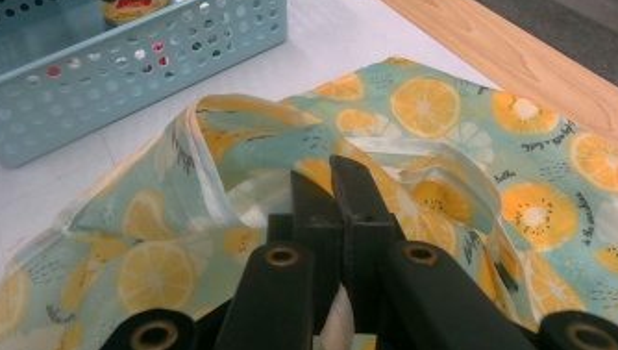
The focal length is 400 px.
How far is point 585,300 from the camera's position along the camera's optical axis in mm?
239

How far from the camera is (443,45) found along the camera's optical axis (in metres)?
0.399

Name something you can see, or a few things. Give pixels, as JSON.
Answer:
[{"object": "fabric", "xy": [415, 160]}]

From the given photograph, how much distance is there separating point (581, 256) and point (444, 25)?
0.264 meters

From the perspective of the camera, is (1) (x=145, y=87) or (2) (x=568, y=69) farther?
(2) (x=568, y=69)

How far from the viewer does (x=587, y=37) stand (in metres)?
1.310

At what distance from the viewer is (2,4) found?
0.386 meters

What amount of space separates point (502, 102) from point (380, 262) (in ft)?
0.858

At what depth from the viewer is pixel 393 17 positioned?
398 mm

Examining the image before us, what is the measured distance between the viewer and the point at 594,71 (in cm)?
123.1

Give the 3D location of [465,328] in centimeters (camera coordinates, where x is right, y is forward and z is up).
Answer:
(2.1, 5.5, -2.1)

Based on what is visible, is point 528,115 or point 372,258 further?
point 528,115

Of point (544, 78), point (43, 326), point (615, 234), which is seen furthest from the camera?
point (544, 78)

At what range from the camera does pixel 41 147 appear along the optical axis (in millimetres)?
310

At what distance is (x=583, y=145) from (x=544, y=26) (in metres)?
1.316

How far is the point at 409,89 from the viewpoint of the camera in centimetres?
31.7

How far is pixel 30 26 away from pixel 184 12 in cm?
23.7

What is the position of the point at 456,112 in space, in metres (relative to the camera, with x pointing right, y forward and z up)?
(0.109, 0.304, 0.047)
